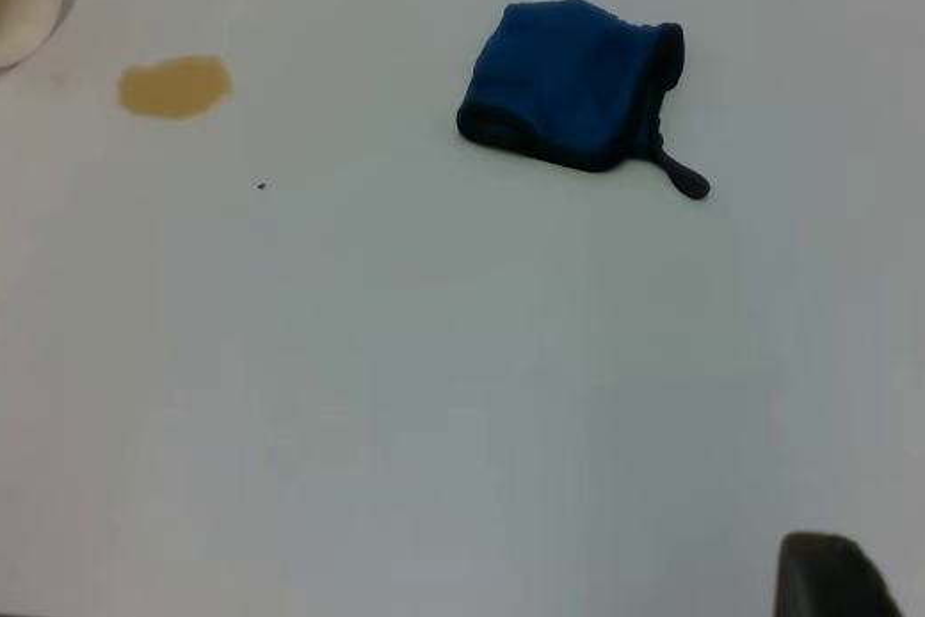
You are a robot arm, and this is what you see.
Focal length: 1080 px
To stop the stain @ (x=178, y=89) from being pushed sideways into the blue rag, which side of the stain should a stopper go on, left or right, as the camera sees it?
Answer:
right
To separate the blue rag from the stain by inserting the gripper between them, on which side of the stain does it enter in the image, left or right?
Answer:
right
